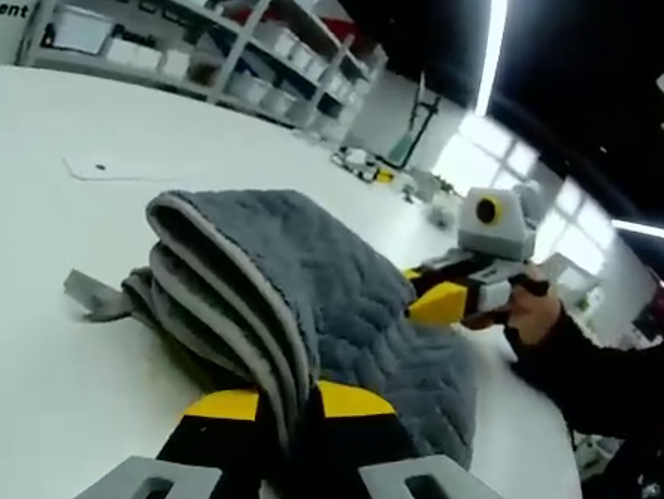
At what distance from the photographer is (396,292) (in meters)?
0.209

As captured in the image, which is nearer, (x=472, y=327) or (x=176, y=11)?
(x=472, y=327)

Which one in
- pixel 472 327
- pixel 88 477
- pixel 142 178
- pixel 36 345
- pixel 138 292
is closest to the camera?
pixel 88 477

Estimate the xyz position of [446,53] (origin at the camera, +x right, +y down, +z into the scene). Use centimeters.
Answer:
(182.7, -286.5, 385.1)

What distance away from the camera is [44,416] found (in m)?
0.065

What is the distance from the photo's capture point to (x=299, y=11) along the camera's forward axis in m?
2.404

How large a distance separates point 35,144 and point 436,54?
17.205 ft

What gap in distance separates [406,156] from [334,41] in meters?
1.874

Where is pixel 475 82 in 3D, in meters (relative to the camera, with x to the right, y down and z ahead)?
(2.442, -2.651, 4.289)

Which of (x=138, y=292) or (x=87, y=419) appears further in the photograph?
(x=138, y=292)

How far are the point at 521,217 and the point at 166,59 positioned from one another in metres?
2.550

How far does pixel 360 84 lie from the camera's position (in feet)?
15.160

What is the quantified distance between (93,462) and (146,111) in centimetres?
59.7

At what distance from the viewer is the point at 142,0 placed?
1540 millimetres

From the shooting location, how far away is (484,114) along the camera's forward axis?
16.693 feet

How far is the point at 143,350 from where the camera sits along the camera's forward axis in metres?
0.122

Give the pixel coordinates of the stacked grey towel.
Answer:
[294,284]

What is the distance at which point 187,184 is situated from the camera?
30.1cm
